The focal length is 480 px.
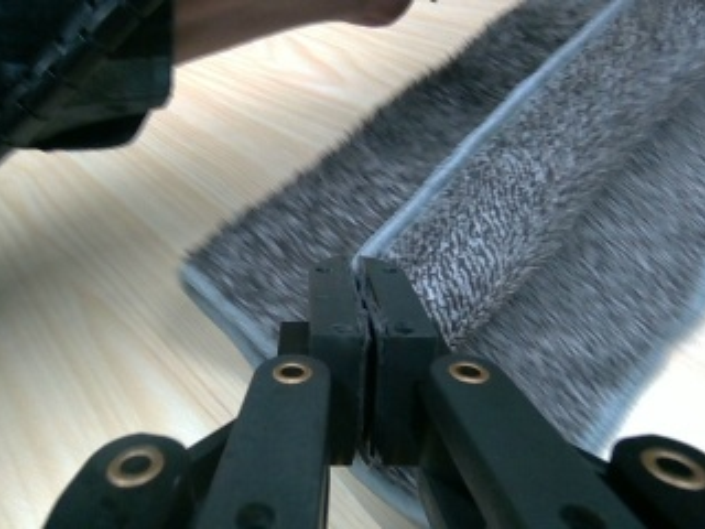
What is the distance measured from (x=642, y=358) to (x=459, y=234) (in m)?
0.068

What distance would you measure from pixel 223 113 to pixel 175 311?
127 mm

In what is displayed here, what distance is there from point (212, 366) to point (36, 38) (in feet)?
0.362

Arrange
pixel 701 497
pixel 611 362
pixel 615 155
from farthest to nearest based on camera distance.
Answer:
pixel 615 155, pixel 611 362, pixel 701 497

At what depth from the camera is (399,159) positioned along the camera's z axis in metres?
0.215

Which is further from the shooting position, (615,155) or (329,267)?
(615,155)

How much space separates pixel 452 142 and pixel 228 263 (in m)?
0.113

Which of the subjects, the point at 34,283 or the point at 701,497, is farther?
the point at 34,283

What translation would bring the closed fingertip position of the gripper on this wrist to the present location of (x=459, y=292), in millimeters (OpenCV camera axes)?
(29, 1, 18)

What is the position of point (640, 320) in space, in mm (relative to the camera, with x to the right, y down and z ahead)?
(90, 18, 159)

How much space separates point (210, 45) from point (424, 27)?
0.593 ft

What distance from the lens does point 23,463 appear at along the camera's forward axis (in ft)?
0.465

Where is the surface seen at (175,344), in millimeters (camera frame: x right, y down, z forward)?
(-64, 29, 166)

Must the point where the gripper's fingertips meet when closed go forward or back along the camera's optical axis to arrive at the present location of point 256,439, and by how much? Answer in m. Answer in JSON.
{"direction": "back", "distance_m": 0.057}

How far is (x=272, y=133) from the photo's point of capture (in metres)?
0.239

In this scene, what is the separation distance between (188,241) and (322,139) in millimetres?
82

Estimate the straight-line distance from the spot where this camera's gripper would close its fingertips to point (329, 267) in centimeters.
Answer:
1.5

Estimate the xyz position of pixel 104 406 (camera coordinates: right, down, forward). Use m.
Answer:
(-0.083, 0.048, 0.153)

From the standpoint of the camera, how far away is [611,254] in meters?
0.179

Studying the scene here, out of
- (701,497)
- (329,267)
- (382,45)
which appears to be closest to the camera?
(701,497)

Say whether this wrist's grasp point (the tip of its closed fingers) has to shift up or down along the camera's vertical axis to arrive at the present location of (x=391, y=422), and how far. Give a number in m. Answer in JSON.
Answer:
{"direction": "down", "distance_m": 0.019}

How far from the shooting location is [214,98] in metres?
0.264

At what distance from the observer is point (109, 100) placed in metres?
0.137

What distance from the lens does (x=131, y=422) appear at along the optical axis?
5.88 inches

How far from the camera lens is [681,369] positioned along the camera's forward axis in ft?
0.499

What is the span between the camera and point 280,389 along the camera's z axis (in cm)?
6.5

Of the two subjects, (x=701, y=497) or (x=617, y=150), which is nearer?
(x=701, y=497)
